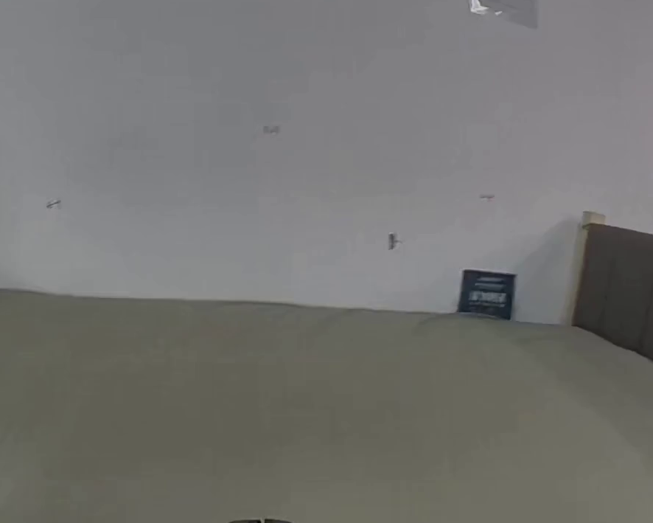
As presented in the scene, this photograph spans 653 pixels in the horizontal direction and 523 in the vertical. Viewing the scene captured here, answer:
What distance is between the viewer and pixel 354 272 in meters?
1.153

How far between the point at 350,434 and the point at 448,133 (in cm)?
91.5

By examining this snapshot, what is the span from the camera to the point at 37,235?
1.050 m

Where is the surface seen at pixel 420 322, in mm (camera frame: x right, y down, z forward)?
(229, 142, 998)

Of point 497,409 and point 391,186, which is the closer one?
point 497,409

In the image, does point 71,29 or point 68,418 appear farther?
point 71,29

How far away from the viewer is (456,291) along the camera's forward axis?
1187 millimetres

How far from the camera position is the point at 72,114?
1.011 meters

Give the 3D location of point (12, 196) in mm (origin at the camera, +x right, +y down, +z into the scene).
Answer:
(-927, -240, 1023)

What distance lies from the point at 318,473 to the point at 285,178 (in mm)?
840

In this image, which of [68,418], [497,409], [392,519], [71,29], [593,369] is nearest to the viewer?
[392,519]

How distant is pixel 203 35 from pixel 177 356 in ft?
2.835

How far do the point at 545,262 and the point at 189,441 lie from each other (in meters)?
1.158

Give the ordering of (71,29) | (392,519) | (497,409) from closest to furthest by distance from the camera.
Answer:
(392,519)
(497,409)
(71,29)

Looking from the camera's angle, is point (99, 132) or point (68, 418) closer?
point (68, 418)

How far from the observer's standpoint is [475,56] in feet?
3.593

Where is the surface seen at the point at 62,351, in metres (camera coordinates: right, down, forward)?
(-0.461, 0.145, 0.621)

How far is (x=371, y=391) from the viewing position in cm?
59.3

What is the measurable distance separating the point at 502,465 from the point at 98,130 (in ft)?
3.918

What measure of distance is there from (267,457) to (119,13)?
1.205 metres

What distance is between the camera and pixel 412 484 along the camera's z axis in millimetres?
383

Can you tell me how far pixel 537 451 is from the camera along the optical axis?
45.5cm

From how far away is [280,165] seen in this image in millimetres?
1094
